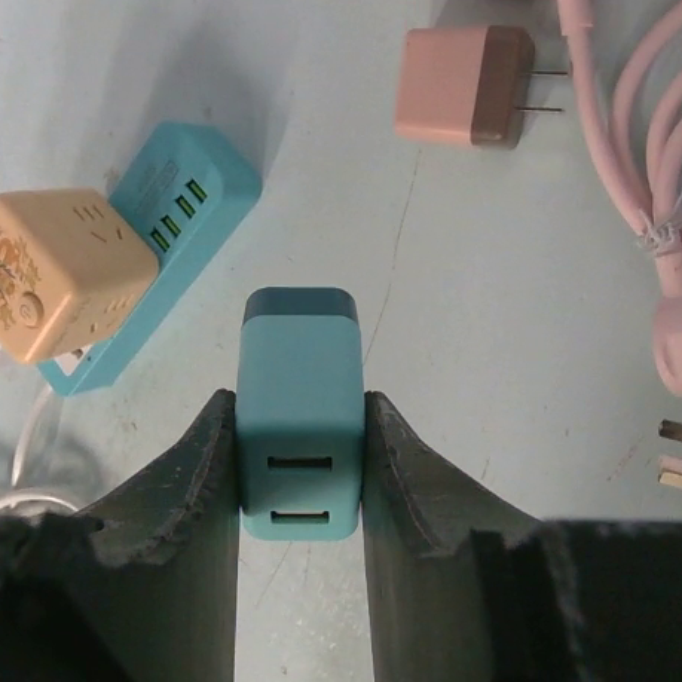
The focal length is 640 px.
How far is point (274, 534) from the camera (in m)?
0.14
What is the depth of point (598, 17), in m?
0.23
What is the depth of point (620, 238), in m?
0.24
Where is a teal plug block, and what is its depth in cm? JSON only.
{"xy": [302, 388], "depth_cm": 12.5}
